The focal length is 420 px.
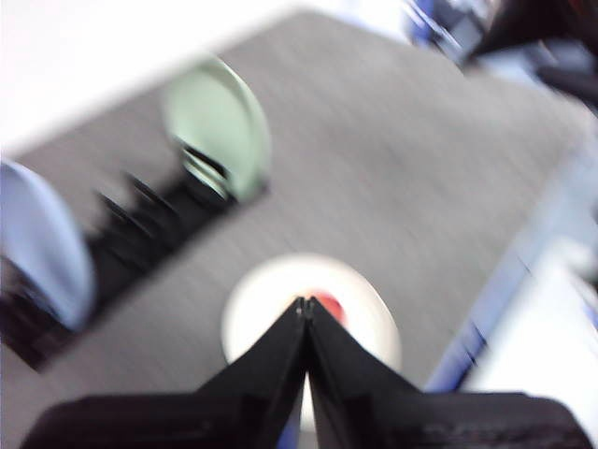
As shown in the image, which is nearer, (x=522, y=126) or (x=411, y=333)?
(x=411, y=333)

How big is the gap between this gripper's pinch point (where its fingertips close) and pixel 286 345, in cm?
2.6

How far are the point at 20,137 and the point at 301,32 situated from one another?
0.648 meters

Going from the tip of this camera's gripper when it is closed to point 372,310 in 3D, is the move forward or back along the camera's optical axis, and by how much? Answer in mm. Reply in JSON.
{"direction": "forward", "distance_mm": 413}

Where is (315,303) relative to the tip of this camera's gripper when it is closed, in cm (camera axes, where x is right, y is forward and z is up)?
(0.2, 0.2, 0.7)

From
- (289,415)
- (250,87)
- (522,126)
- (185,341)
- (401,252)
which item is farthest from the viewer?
(250,87)

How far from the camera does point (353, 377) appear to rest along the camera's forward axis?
8.4cm

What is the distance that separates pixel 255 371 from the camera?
0.086 m

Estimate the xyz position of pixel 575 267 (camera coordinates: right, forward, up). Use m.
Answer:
(0.380, 0.602, -0.061)

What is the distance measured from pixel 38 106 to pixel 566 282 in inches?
36.04

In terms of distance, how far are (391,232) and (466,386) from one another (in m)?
0.232

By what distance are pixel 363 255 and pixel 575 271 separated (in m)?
0.297

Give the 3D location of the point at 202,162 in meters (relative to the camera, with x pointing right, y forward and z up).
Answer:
(-0.164, 0.671, 0.099)

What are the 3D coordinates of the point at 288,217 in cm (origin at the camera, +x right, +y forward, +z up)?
(-2.7, 65.7, 1.2)

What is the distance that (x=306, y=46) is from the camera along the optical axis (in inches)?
38.95

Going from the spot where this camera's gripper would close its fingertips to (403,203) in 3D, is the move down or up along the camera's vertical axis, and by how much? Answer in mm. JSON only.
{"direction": "up", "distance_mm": 64}

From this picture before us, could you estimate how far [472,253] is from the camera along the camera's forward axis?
0.610m

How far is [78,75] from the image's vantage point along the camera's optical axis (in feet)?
2.640

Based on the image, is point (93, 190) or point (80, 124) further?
point (80, 124)

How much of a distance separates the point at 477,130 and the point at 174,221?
1.841 feet

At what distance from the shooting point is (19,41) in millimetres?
695

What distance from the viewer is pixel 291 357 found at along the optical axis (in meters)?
0.095

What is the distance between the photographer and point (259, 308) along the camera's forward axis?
54.7 cm

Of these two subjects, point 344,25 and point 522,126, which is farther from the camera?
point 344,25

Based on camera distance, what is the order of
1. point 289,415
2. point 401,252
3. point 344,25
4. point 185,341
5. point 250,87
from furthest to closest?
point 344,25
point 250,87
point 401,252
point 185,341
point 289,415

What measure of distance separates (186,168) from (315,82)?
360 mm

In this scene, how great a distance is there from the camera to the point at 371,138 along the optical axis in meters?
0.776
